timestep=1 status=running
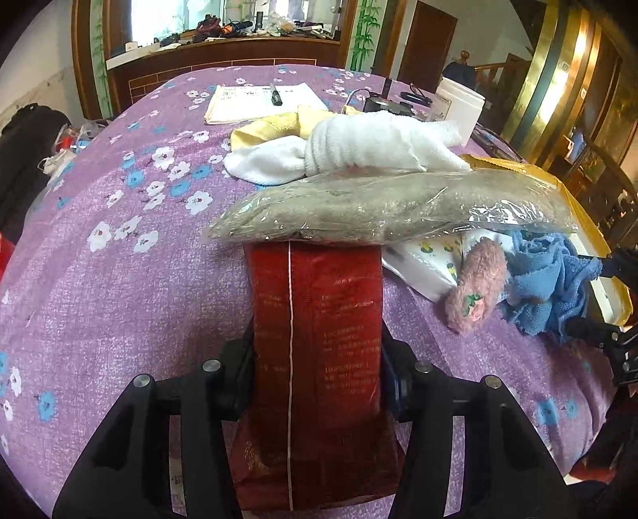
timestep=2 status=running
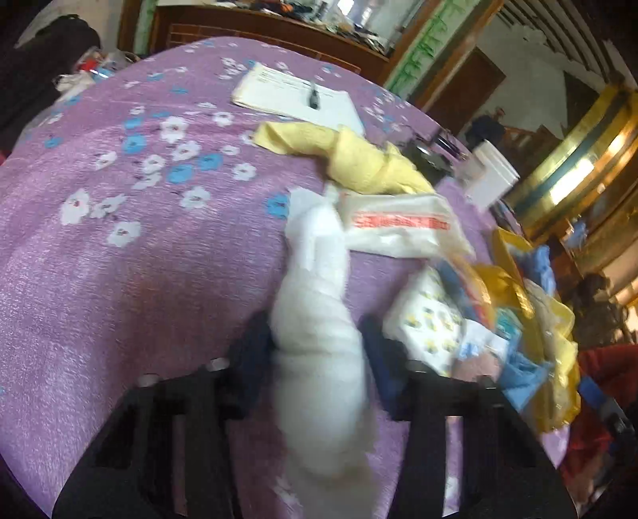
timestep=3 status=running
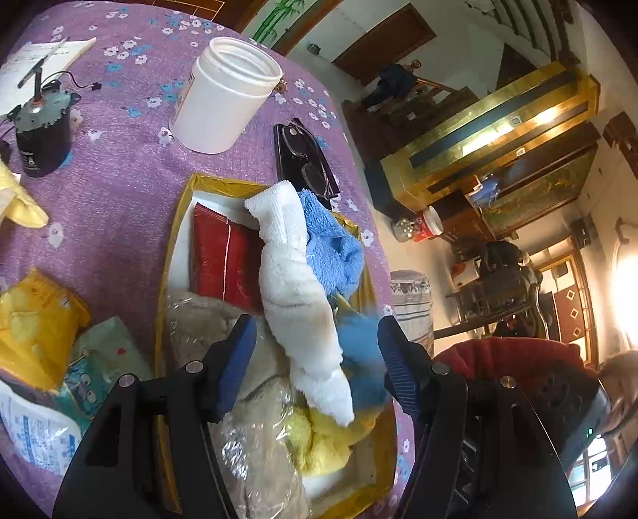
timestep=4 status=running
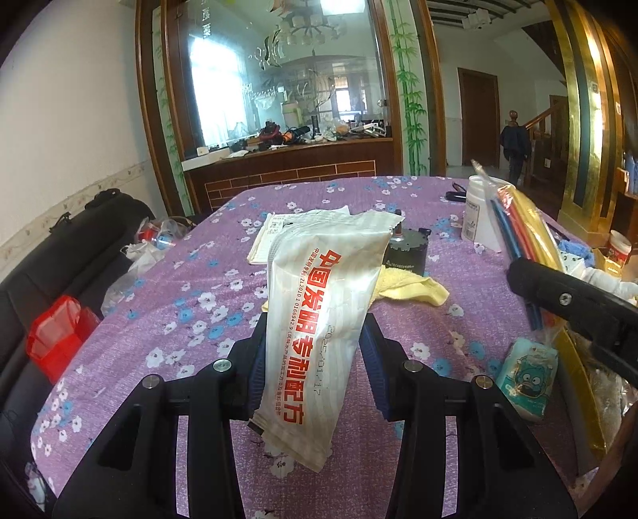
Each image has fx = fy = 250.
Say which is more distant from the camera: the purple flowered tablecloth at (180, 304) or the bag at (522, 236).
The purple flowered tablecloth
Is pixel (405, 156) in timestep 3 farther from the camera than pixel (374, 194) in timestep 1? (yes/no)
Yes
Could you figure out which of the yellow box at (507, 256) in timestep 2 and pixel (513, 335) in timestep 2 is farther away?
The yellow box at (507, 256) in timestep 2
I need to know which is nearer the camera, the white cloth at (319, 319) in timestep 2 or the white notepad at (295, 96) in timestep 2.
The white cloth
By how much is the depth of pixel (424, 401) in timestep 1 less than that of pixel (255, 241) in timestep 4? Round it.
15 inches
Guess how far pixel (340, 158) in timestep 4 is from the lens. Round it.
About 46 inches
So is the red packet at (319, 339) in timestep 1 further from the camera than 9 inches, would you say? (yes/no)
No
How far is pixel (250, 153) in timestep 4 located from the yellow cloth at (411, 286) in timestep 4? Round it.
About 49 inches
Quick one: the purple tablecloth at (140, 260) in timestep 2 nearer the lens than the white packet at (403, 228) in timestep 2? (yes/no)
Yes
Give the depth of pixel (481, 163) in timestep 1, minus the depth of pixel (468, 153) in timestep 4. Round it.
-145 inches
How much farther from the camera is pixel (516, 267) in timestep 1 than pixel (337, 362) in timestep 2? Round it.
2 inches
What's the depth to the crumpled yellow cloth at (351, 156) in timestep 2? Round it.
About 7 inches
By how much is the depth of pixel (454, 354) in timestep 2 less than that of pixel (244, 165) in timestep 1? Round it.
3 inches
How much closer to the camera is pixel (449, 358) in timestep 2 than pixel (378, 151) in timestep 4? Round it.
40 inches
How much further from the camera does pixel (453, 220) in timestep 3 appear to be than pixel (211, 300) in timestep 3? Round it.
About 91 inches
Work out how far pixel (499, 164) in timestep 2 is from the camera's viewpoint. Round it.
About 11 inches
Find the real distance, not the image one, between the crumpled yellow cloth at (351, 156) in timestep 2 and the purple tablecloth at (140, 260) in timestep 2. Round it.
About 6 inches
